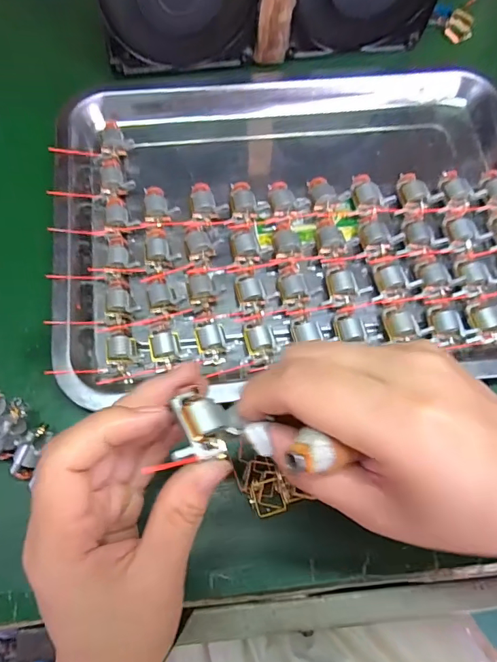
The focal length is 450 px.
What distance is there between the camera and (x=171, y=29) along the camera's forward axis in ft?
1.207

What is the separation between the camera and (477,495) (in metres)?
0.139

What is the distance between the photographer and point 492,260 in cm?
34.9

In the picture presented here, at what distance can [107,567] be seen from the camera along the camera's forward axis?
0.157m

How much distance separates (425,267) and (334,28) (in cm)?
22.5

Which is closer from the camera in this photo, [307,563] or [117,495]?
[117,495]

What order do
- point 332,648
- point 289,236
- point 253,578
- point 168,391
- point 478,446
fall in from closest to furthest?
point 478,446, point 168,391, point 253,578, point 289,236, point 332,648

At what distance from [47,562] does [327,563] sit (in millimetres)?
166

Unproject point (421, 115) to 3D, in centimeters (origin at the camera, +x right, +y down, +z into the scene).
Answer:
(14.3, -17.8, 40.9)

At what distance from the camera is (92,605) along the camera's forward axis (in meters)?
0.151

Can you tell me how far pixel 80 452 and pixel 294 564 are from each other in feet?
0.530

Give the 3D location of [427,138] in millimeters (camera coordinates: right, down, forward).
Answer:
(141, -151, 388)

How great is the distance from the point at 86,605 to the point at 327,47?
1.469 ft

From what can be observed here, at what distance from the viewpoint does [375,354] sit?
6.05 inches

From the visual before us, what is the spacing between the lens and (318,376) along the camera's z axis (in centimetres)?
14.8

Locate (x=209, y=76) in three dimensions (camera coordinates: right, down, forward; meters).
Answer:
(-0.036, -0.219, 0.412)

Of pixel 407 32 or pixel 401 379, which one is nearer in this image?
pixel 401 379

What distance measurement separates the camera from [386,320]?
31.1 centimetres

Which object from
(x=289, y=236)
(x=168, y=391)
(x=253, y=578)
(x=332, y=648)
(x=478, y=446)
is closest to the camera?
(x=478, y=446)

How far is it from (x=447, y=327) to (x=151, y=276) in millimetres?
198

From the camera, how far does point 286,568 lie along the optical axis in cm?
25.1

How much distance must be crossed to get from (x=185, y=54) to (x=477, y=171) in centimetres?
25.0
